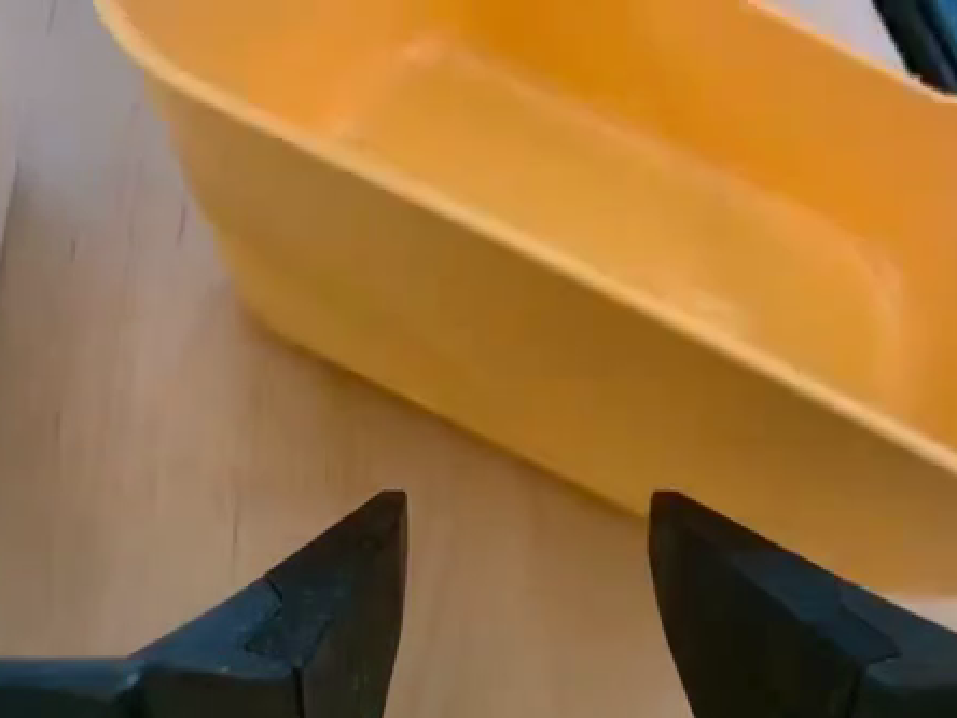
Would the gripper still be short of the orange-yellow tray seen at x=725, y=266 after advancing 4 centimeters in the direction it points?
yep
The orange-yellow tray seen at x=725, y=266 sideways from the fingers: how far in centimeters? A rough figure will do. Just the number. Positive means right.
+7
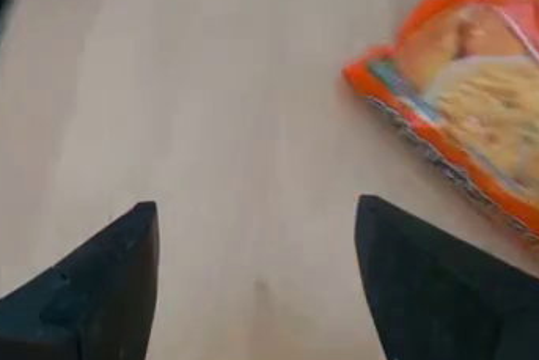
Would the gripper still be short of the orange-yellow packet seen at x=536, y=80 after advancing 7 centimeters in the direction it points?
yep
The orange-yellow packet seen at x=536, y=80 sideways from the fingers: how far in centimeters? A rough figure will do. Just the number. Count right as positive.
+11
